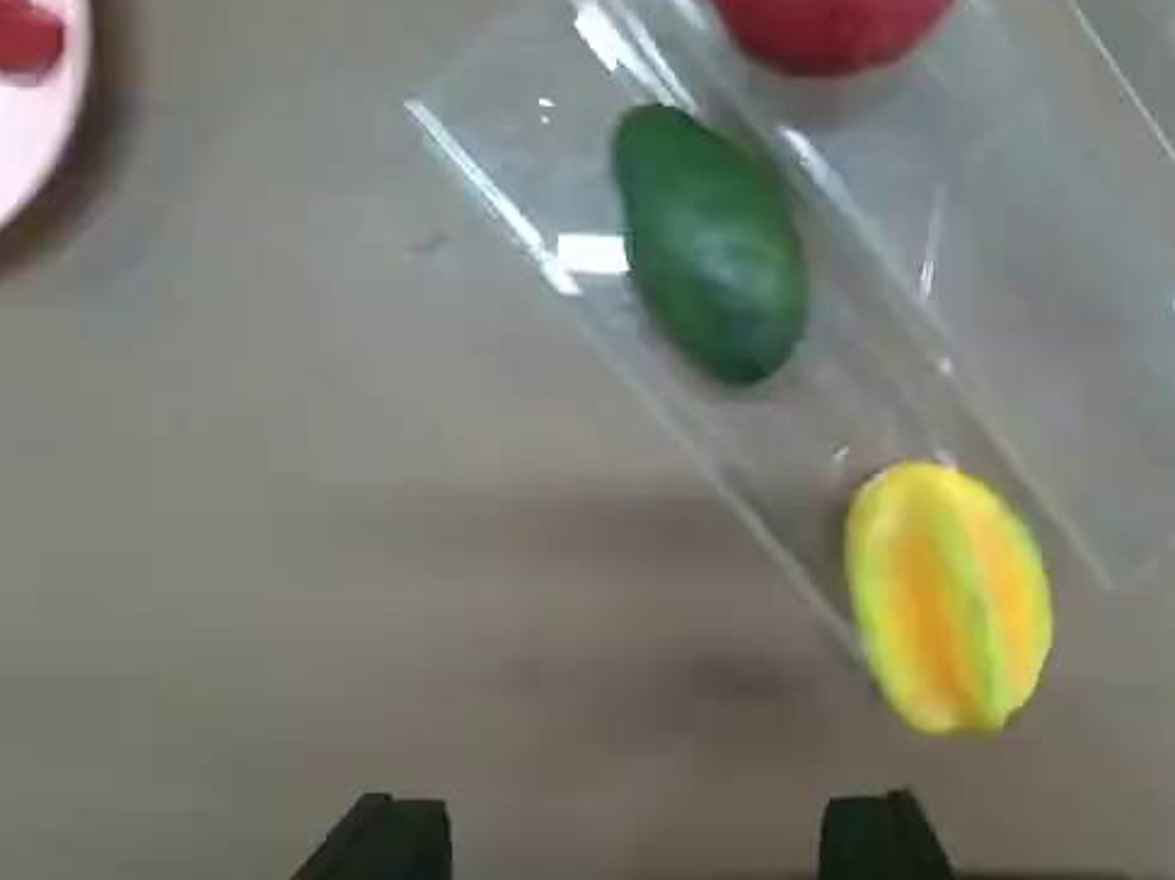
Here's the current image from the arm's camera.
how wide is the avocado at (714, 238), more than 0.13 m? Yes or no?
No.
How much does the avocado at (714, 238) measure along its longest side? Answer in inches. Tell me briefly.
From one end to the other, the avocado at (714, 238) is roughly 3.5 in.
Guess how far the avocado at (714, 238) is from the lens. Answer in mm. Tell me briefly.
The avocado at (714, 238) is at a depth of 295 mm.
